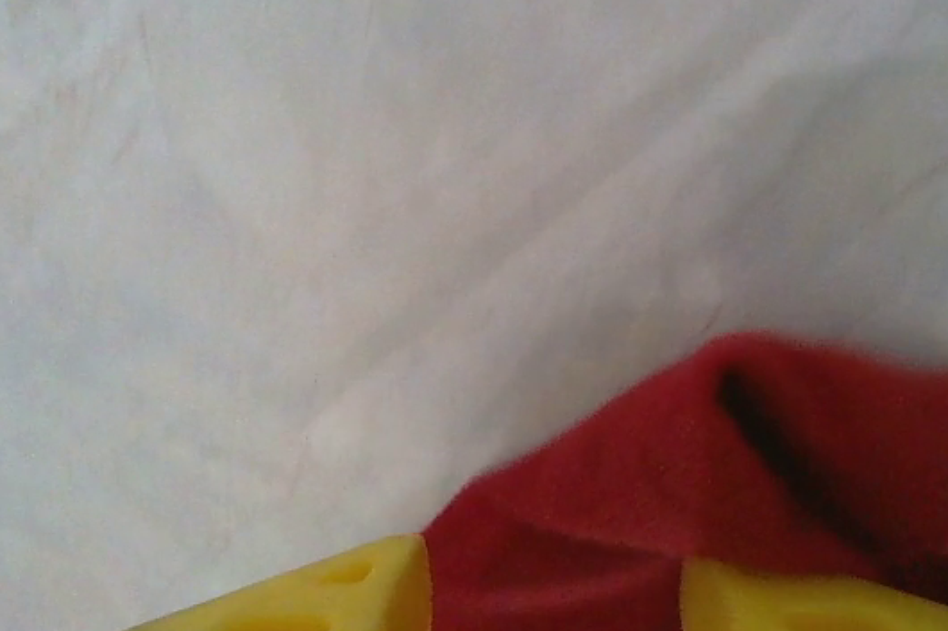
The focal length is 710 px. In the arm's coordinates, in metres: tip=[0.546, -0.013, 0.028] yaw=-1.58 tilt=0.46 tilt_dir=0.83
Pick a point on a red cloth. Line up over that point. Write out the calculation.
Red cloth: at (768, 454)
Going straight down, the gripper lands at: (572, 543)
Gap right in the image ≈ 0.026 m
Gap up in the image ≈ 0.016 m
Image right, in the arm's axes = (cos(yaw), sin(yaw)) = (cos(-1.58), sin(-1.58)) = (-0.009, -1.000)
Image up, in the arm's axes = (-sin(yaw), cos(yaw)) = (1.000, -0.009)
Move = gap right × image right + gap up × image up = 0.026 × (-0.009, -1.000) + 0.016 × (1.000, -0.009) = (0.016, -0.026) m
New position = tip + move = (0.546, -0.013) + (0.016, -0.026) = (0.562, -0.039) m
Distance to move = √(0.016² + (-0.026)²) = 0.031 m
Lined up before moving (within 0.02 m)? 0.031 ≥ 0.02, so no
